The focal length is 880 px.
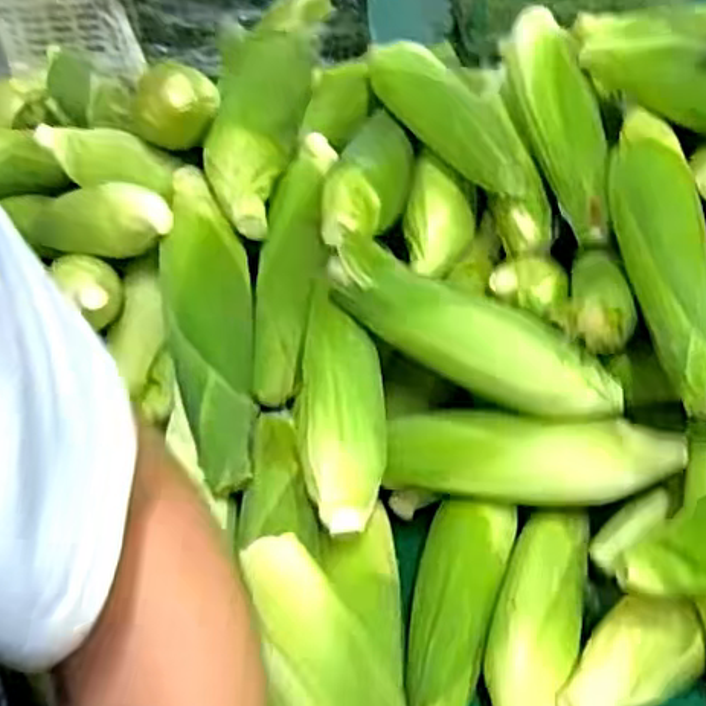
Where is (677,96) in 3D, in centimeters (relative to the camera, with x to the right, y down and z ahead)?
(25.3, -19.8, 64.9)

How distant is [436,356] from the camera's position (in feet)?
2.039

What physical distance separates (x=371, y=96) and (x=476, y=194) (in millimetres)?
162

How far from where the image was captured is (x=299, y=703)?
20.72 inches

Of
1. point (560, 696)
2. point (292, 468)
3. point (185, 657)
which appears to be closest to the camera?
point (185, 657)

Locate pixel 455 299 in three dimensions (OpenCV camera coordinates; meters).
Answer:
(0.076, -0.038, 0.617)

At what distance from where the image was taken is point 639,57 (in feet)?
2.159

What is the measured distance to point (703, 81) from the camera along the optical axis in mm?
631

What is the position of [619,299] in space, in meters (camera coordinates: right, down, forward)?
(0.181, -0.036, 0.570)

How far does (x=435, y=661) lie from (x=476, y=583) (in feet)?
0.209

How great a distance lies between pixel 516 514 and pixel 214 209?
343mm

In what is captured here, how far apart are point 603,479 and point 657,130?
0.270 meters

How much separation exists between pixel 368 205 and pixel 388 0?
1.303 meters

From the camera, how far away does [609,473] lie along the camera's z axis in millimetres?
601

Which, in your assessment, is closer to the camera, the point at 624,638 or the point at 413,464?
the point at 624,638

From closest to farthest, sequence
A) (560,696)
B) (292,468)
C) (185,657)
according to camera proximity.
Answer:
(185,657) → (560,696) → (292,468)

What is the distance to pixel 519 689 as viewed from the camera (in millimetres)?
567

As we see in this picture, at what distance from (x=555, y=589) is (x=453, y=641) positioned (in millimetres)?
82

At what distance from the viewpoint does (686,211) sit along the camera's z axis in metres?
0.551

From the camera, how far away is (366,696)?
1.739 feet

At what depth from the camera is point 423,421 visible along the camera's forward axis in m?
0.659

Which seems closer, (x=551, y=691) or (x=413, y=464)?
(x=551, y=691)
